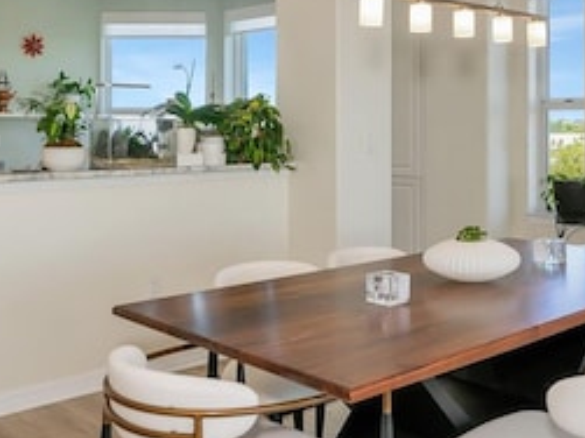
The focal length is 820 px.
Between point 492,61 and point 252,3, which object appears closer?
point 492,61

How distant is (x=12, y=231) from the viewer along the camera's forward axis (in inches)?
151

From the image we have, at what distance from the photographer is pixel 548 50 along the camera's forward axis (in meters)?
5.41

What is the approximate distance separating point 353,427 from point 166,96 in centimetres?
669

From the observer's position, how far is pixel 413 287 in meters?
2.66

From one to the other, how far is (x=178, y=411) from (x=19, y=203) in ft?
7.81

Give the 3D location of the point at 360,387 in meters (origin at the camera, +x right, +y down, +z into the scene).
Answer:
(0.14, 0.34, 1.68)

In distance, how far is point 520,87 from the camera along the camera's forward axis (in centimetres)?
546

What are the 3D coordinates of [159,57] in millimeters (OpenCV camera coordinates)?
(-1401, -1748, 8819)

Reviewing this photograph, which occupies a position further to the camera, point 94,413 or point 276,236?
point 276,236

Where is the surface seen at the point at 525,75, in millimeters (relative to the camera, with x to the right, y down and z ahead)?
(1611, -990, 5443)

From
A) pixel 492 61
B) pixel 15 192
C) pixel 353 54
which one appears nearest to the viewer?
pixel 15 192

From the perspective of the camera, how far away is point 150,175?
14.0ft

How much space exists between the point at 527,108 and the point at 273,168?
6.33ft

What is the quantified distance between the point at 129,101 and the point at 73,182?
496cm

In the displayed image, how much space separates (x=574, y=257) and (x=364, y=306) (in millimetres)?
1180

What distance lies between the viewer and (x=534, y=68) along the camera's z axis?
544 centimetres

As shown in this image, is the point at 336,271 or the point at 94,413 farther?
the point at 94,413

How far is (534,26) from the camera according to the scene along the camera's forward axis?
3390 mm

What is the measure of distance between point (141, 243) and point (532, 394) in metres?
2.27

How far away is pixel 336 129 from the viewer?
14.9ft

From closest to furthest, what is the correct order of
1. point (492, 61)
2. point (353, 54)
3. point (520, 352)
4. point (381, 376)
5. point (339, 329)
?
point (381, 376) → point (339, 329) → point (520, 352) → point (353, 54) → point (492, 61)

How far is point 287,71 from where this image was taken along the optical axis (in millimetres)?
4789
